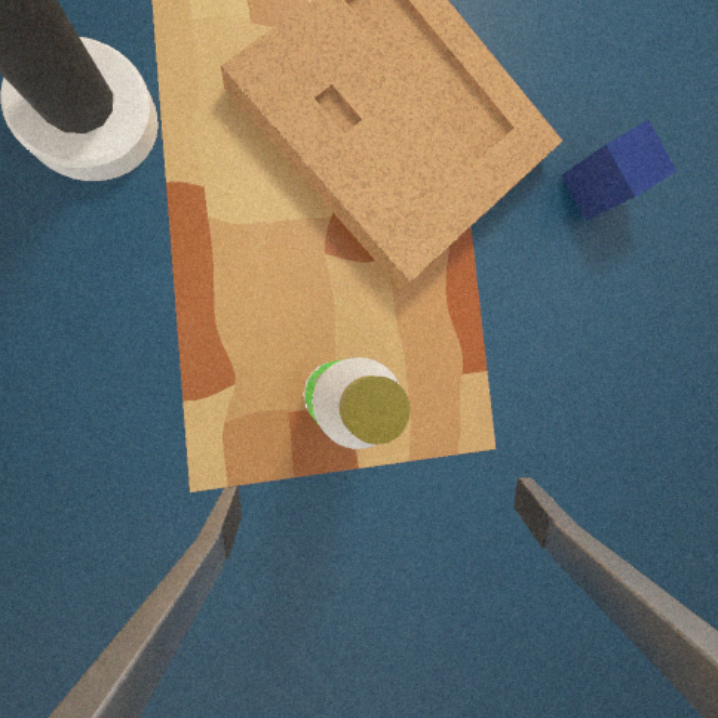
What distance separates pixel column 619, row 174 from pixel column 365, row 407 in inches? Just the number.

11.0

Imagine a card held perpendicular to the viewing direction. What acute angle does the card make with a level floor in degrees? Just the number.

13

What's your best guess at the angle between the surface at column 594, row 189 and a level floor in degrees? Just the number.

90

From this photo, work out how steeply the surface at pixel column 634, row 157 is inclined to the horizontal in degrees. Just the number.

0

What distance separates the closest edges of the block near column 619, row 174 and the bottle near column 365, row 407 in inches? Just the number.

9.4

